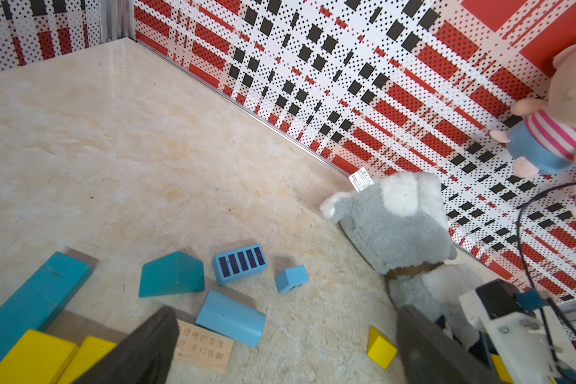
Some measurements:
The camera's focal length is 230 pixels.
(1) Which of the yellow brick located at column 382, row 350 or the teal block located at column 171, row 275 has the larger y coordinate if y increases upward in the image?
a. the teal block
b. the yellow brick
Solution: a.
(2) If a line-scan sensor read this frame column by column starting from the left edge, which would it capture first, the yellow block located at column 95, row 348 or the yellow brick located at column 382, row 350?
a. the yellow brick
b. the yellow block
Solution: b.
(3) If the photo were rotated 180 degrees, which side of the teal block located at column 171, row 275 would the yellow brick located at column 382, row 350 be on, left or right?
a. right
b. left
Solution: b.
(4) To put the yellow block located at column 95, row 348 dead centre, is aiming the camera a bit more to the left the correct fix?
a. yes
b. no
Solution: a.
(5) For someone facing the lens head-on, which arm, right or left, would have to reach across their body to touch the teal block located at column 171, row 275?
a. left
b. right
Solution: a.
